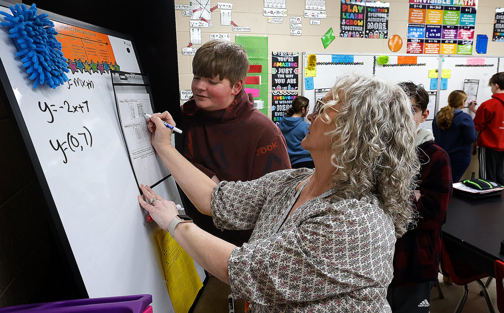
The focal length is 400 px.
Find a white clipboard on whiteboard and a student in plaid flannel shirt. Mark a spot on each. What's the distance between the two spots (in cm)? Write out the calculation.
White clipboard on whiteboard: at (137, 126), depth ≈ 126.1 cm
Student in plaid flannel shirt: at (427, 221), depth ≈ 167.7 cm
Gap across the image ≈ 115.2 cm
Depth gap = 167.7 − 126.1 = 41.6 cm
Total distance = √(gap across the image² + depth gap²) = √(115.2² + 41.6²) = 122.5 cm
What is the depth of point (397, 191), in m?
1.070
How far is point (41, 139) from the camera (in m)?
0.881
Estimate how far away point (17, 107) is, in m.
0.845
